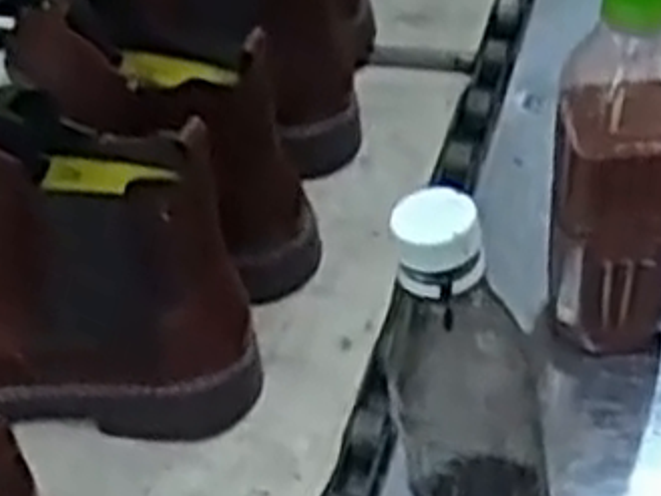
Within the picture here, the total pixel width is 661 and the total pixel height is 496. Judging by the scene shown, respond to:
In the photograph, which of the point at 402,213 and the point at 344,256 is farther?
the point at 344,256

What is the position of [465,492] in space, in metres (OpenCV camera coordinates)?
(0.052, 0.096, 0.531)

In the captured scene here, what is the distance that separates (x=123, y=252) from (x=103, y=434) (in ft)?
0.33

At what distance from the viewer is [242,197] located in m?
0.74

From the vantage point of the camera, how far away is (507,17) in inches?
38.36

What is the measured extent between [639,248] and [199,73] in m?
0.23

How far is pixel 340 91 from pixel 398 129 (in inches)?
1.70

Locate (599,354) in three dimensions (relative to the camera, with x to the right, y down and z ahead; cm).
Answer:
(13.6, 5.4, 68.9)

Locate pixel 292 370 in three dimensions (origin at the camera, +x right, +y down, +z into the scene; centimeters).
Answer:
(-2.0, 6.5, 73.4)

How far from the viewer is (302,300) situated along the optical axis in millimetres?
778

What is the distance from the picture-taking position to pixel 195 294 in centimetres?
68.9

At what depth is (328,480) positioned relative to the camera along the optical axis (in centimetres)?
67.8

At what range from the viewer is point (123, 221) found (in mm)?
669

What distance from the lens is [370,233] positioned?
80.5 cm

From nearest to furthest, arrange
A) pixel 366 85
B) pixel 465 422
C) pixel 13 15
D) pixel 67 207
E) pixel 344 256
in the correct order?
pixel 465 422
pixel 67 207
pixel 344 256
pixel 366 85
pixel 13 15

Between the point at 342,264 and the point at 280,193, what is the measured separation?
0.07 m

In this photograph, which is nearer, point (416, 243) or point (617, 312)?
point (416, 243)

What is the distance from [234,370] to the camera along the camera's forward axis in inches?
27.21

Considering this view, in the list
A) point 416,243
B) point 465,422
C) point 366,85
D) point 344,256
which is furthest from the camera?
point 366,85

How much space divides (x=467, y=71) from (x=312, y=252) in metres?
0.23

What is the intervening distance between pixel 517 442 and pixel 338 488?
17.7 cm

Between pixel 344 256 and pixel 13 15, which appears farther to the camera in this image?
pixel 13 15

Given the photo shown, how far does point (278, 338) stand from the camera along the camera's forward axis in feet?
2.47
